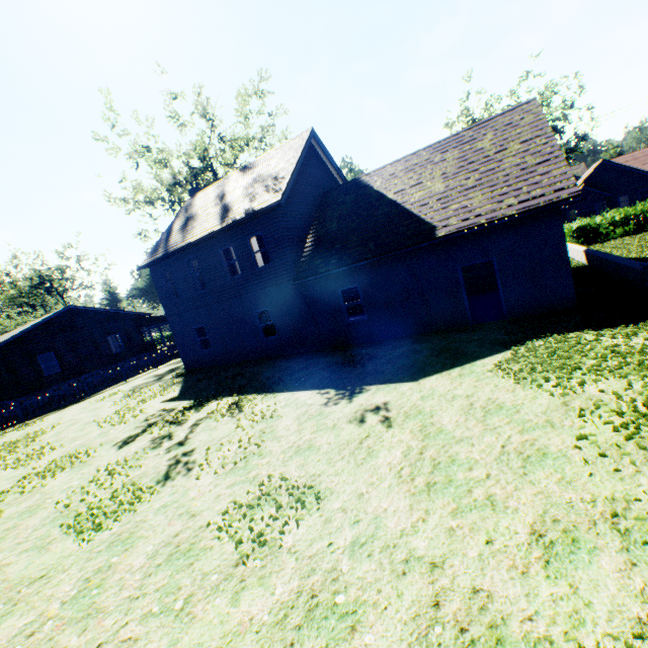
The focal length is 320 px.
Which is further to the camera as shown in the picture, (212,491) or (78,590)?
(212,491)

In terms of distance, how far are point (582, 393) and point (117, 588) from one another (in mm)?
7797

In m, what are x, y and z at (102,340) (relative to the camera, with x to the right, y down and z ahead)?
(-18.96, 1.43, 27.77)

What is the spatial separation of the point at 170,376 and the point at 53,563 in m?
15.9

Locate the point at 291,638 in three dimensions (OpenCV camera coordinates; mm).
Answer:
(-315, 3013, 3105)

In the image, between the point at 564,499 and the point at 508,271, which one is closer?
the point at 564,499

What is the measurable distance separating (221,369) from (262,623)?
15.3 metres

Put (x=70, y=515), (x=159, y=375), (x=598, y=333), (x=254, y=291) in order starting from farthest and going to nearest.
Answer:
(x=159, y=375) > (x=254, y=291) > (x=598, y=333) > (x=70, y=515)

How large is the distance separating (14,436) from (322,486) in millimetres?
18660

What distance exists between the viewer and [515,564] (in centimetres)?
318

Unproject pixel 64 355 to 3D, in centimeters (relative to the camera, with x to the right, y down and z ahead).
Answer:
(-2025, 249, 2527)

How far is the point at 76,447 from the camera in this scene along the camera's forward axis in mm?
11234

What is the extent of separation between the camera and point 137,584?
4.32 meters

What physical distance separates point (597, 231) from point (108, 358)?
40195mm

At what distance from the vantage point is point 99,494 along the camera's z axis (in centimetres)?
720

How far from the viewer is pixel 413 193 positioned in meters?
13.9

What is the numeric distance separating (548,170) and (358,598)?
504 inches

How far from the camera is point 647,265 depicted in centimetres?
927

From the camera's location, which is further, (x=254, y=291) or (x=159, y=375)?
(x=159, y=375)

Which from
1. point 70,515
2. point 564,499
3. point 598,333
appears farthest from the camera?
point 598,333

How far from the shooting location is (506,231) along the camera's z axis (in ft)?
35.3

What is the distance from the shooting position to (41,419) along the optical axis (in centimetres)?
1838

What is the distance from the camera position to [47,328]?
24.7 m
